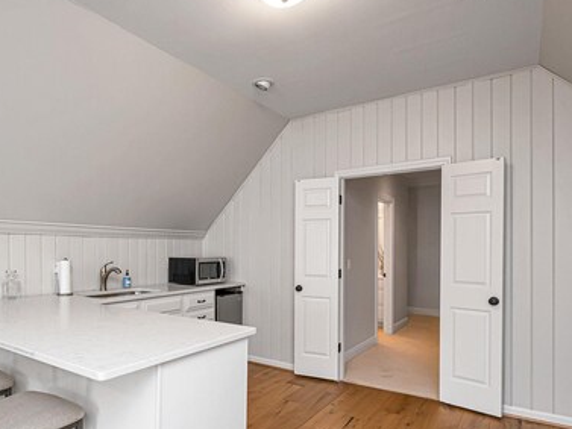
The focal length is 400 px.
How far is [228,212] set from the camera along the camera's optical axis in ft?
15.5

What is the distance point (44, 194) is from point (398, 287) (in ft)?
17.4

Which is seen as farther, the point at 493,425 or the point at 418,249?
the point at 418,249

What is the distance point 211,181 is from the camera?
4195 mm

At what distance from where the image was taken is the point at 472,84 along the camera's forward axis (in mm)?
3557

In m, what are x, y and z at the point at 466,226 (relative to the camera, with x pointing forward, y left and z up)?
(3.38, -1.39, -0.12)

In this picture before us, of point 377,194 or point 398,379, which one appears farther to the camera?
point 377,194

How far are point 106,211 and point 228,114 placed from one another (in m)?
1.42

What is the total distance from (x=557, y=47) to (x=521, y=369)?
2.25m

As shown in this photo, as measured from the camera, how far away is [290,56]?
301 centimetres

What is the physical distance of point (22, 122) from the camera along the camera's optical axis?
2.39m

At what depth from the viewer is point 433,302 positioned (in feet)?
25.9

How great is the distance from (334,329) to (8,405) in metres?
2.83

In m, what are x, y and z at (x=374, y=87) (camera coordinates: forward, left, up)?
(3.59, -0.70, 1.05)

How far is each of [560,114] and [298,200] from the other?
82.7 inches

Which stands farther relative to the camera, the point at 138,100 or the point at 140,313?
the point at 138,100

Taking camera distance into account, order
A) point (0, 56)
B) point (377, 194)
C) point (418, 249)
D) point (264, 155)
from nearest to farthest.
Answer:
point (0, 56)
point (264, 155)
point (377, 194)
point (418, 249)

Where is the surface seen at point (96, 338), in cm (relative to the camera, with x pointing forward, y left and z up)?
(159, 82, -54)

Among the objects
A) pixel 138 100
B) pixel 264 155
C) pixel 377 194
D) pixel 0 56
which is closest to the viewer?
pixel 0 56

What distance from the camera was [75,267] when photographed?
11.1 ft

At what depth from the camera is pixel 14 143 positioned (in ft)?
8.01

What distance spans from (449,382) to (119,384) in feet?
9.09

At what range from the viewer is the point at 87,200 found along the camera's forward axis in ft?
10.6
